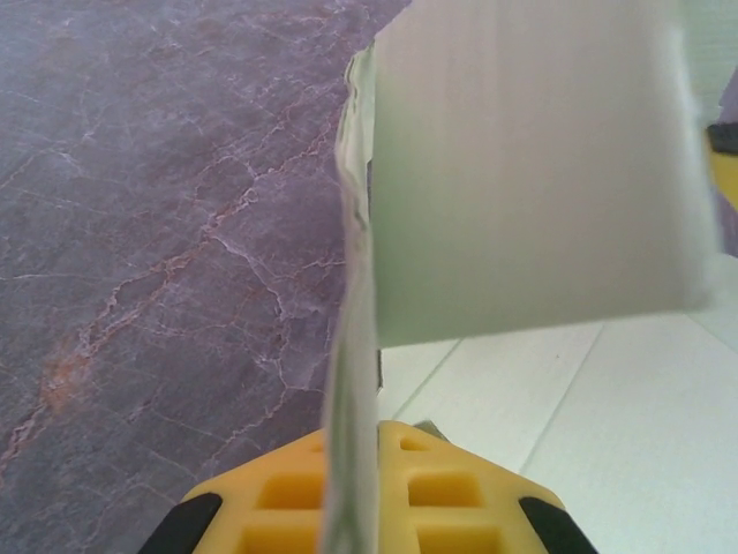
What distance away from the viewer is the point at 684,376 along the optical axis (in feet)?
0.578

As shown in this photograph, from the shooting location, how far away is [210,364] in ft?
0.436

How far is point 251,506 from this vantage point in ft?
0.203

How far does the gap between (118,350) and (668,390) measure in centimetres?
19.1

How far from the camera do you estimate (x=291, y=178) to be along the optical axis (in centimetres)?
18.2

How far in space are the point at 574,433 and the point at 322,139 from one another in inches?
5.99

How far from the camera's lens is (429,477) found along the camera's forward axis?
72 millimetres

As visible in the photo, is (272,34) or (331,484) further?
(272,34)

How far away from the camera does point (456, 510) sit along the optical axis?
2.37 inches

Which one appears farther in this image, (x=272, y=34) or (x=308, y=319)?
(x=272, y=34)

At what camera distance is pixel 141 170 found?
165 mm

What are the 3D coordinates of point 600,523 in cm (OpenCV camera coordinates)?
(7.3, 7.5, 13.8)

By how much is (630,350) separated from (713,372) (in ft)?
0.119

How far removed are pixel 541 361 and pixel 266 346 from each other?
3.86 inches

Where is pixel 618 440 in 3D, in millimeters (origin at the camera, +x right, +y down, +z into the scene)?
(88, 56, 154)

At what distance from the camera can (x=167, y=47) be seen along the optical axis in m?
0.206

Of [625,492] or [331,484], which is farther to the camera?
[625,492]
